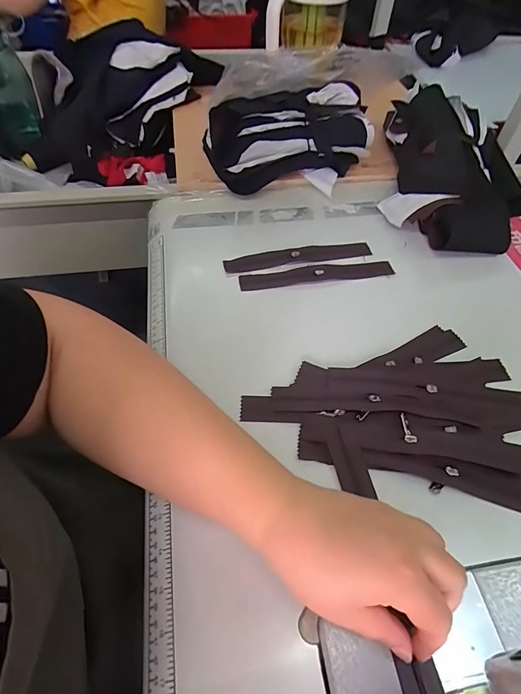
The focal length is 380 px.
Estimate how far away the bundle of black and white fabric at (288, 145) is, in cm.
55.5
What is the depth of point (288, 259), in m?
0.48
